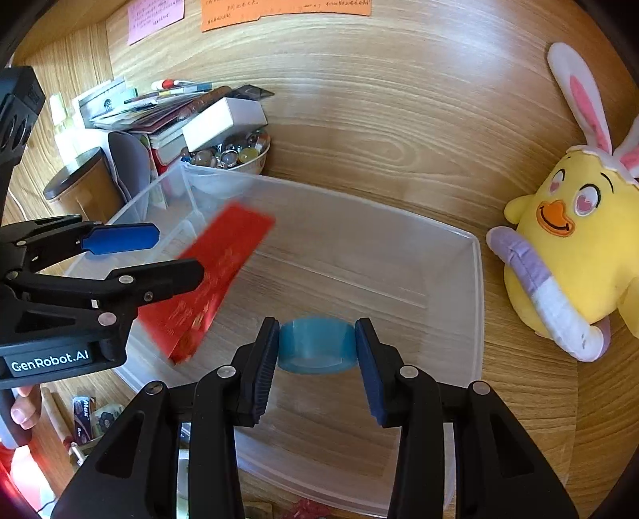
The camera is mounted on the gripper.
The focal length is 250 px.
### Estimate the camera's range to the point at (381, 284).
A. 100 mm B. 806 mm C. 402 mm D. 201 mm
D

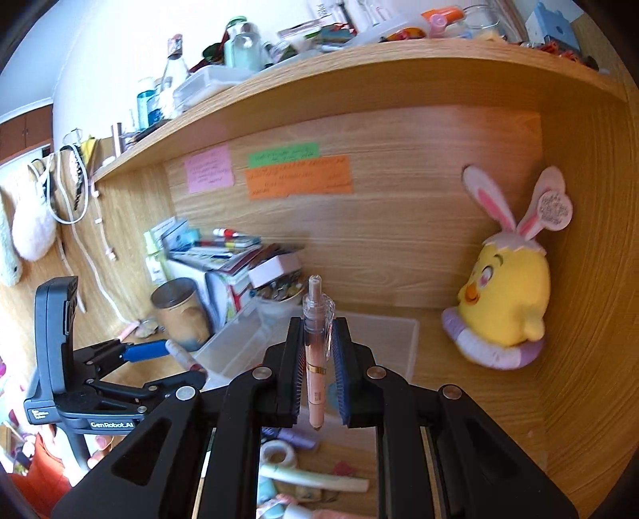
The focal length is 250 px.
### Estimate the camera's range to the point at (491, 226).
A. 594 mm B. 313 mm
B

